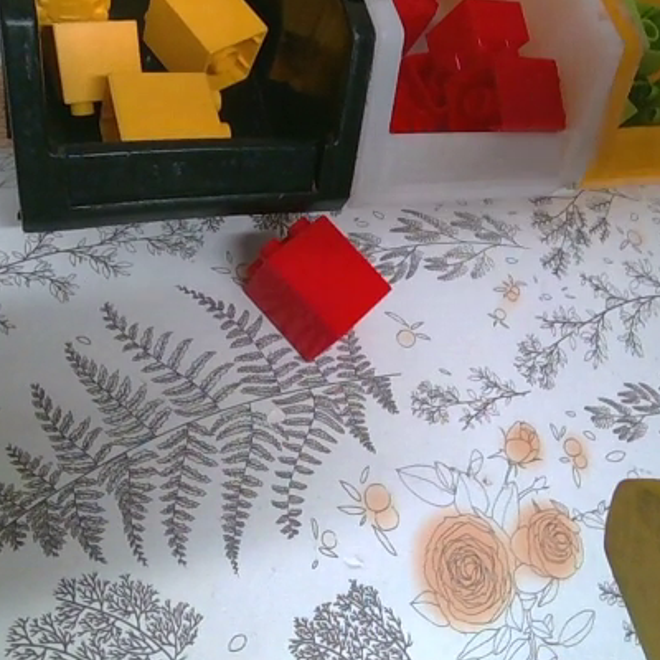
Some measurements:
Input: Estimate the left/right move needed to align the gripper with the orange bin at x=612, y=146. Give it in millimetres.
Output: Roughly 151 millimetres right for the orange bin at x=612, y=146.
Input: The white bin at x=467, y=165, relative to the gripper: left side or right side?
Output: That's right.
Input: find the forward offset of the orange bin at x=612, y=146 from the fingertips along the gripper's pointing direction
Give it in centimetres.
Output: Something like 22 centimetres.
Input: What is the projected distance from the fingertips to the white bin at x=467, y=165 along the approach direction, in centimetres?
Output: Estimated 19 centimetres.
